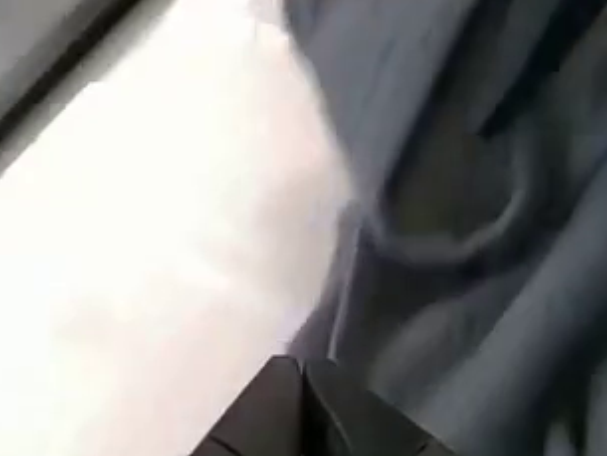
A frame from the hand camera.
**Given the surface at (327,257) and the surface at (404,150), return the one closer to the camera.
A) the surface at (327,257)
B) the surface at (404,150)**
B

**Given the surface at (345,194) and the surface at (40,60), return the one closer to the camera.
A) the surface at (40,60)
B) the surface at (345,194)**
B

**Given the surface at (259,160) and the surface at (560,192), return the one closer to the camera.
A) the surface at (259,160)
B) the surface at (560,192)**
B

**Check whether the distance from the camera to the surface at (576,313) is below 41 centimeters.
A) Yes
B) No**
A

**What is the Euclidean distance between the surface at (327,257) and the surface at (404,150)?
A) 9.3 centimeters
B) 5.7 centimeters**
A

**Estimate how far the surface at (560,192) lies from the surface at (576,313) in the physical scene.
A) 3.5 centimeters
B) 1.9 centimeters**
A

